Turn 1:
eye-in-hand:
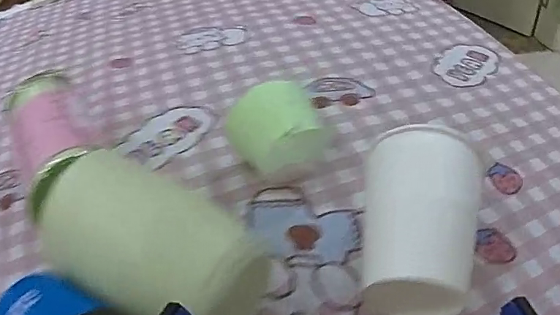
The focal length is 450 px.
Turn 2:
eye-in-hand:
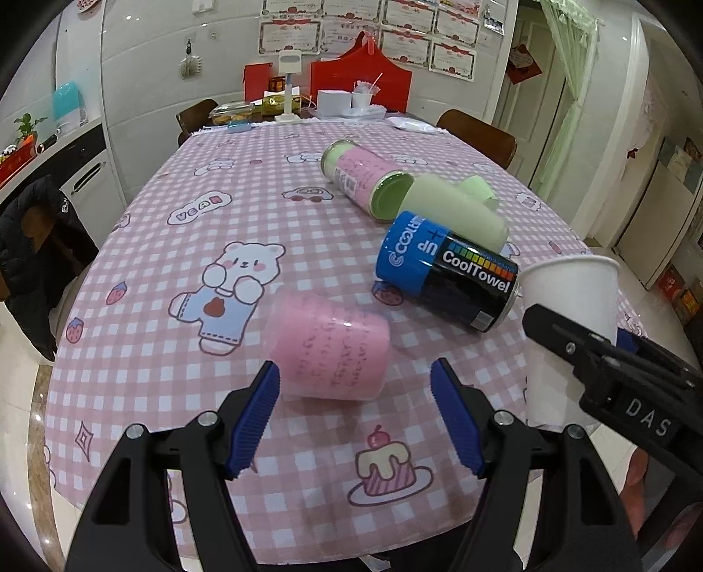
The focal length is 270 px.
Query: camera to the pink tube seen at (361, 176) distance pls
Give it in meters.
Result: about 0.29 m
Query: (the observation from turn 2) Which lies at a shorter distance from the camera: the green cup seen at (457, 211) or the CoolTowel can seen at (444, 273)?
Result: the CoolTowel can
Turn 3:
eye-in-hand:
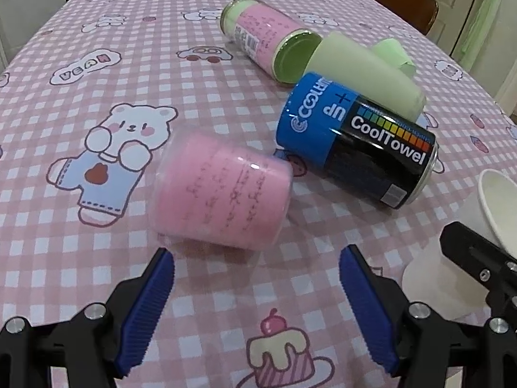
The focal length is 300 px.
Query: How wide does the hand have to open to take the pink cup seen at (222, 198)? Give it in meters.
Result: about 0.07 m
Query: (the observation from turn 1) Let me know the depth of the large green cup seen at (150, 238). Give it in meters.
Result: about 0.18 m
